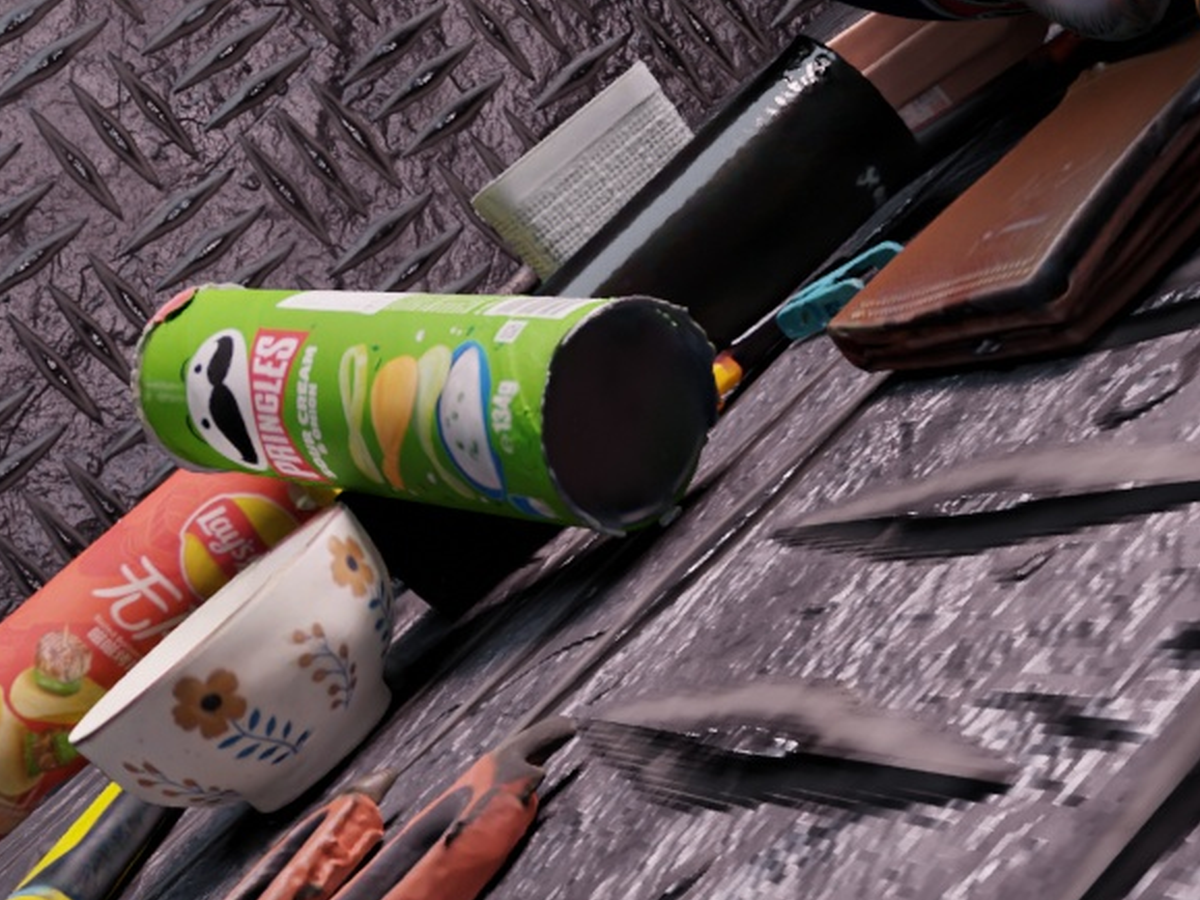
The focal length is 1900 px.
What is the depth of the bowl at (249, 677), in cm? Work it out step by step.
Edge pixels: (123, 788), (380, 554)
Real span parallel to the image plane ≈ 11.2 cm
Apparent span = √((380 - 123)² + (788 - 554)²) = 348 px
Depth = focal length · real span / apparent span = 1900 · 11.2 / 348 = 61.1 cm
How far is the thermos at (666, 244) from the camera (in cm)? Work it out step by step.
Edge pixels: (875, 84), (392, 571)
Real span parallel to the image plane ≈ 25.6 cm
Apparent span = √((875 - 392)² + (571 - 84)²) = 686 px
Depth = focal length · real span / apparent span = 1900 · 25.6 / 686 = 70.9 cm
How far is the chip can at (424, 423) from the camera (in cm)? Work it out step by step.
Edge pixels: (135, 401), (718, 416)
Real span parallel to the image plane ≈ 19.2 cm
Apparent span = √((718 - 135)² + (416 - 401)²) = 583 px
Depth = focal length · real span / apparent span = 1900 · 19.2 / 583 = 62.6 cm
